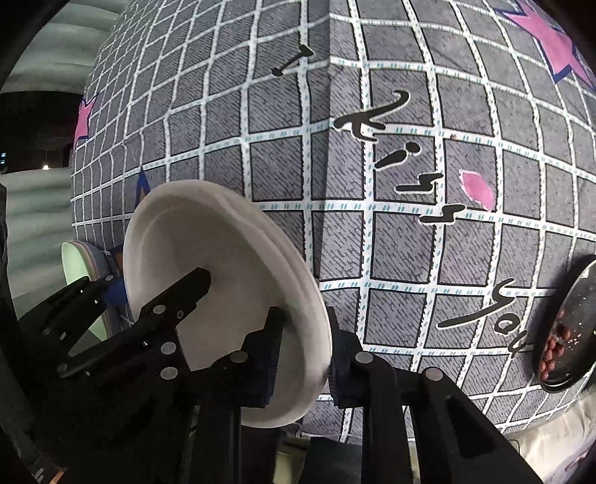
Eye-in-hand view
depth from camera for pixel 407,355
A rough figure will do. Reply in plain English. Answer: From where the picture was taken, pixel 407,355 is about 11 centimetres away.
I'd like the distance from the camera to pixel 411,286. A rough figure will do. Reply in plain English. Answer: Pixel 411,286 appears at a camera distance of 10 centimetres.
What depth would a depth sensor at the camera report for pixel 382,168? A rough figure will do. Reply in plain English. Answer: The z-distance from the camera to pixel 382,168 is 10 centimetres.
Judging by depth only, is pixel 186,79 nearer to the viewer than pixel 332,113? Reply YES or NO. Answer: NO
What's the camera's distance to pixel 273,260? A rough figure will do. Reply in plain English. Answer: The camera sees pixel 273,260 at a depth of 9 centimetres.
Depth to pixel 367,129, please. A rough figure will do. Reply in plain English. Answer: Pixel 367,129 has a depth from the camera of 10 centimetres.
